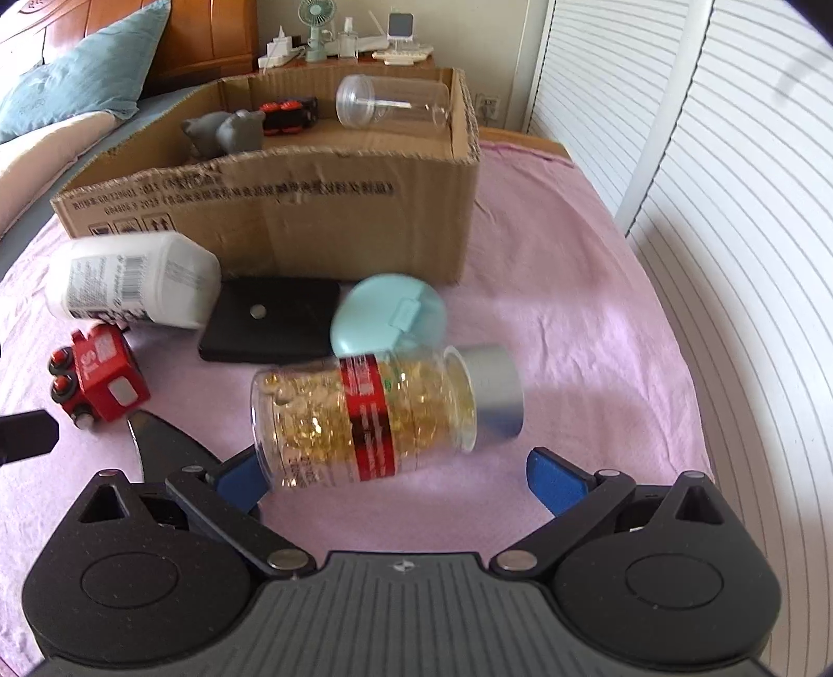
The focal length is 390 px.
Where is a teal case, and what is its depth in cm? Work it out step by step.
Location: (391, 315)
Endpoints: (334, 315), (446, 315)
Span in the image = 446 − 334 = 112 px
Actual span ≈ 5.1 cm
Depth = focal length × actual span / span in the image = 390 × 5.1 / 112 = 17.8 cm
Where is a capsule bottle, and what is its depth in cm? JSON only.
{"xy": [365, 417], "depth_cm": 11.6}
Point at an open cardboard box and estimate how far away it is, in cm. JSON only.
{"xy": [292, 203], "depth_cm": 16.1}
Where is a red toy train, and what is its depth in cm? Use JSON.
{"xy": [99, 380], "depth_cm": 13.4}
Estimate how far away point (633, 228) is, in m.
0.499
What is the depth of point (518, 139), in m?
0.354
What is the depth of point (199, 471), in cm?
8.8
